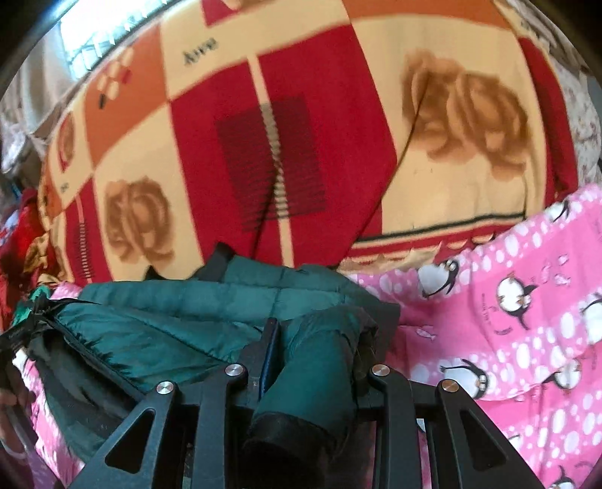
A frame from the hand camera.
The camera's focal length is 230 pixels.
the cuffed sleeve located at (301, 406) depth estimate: 6.1 cm
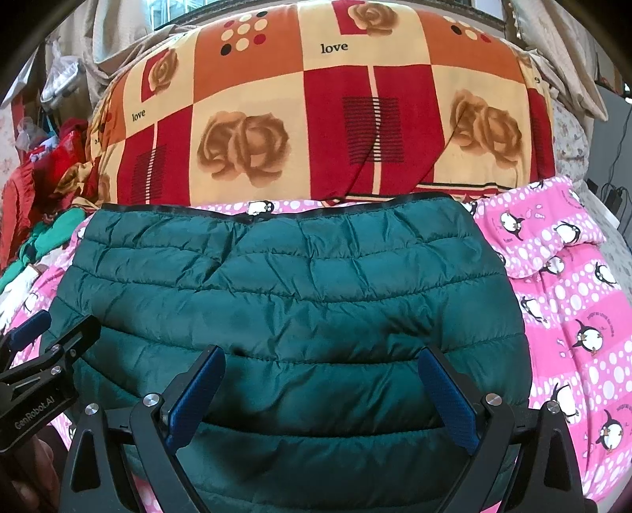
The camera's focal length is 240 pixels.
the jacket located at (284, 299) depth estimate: 15.2 cm
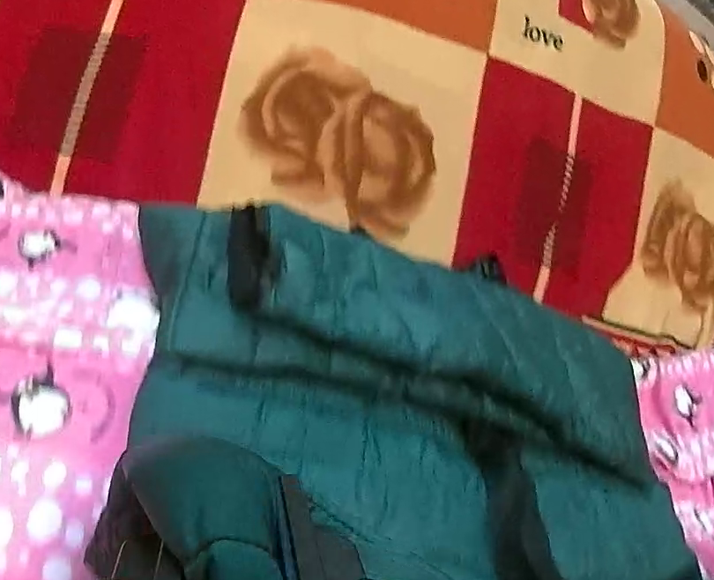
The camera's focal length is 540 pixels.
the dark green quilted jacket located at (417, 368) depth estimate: 33.0 cm
